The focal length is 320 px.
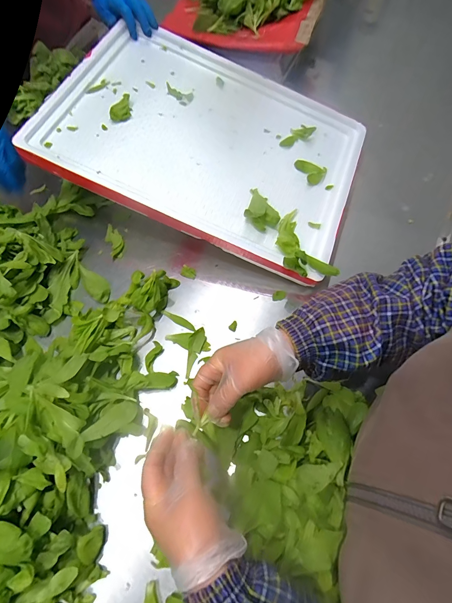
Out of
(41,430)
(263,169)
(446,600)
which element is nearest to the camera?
(446,600)

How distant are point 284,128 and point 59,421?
637 mm

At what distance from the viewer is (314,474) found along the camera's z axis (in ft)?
1.248

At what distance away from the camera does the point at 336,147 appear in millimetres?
651

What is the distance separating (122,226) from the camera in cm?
63.3

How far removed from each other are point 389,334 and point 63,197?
631 mm

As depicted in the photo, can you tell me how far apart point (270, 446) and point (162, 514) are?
192mm

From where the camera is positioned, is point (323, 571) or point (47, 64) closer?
point (323, 571)

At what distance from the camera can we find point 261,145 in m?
0.603

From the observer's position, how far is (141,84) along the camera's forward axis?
0.603 m

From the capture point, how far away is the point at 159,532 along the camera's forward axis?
0.926ft

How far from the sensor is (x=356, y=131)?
66.0cm

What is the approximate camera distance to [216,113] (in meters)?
0.605

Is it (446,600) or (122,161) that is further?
(122,161)

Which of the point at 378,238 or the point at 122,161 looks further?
the point at 378,238

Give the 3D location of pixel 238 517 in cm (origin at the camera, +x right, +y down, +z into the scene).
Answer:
(1.7, 28.0, 40.7)

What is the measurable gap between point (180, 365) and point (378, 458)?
1.081 ft

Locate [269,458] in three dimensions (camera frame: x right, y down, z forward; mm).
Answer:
(58, 206, 414)

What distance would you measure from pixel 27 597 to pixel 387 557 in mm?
407

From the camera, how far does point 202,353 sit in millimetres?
508

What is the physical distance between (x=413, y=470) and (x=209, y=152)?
1.790ft

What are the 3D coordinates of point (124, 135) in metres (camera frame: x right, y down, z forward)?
(-0.179, -0.293, 0.556)

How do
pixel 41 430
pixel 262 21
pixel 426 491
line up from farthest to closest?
pixel 262 21 > pixel 41 430 > pixel 426 491
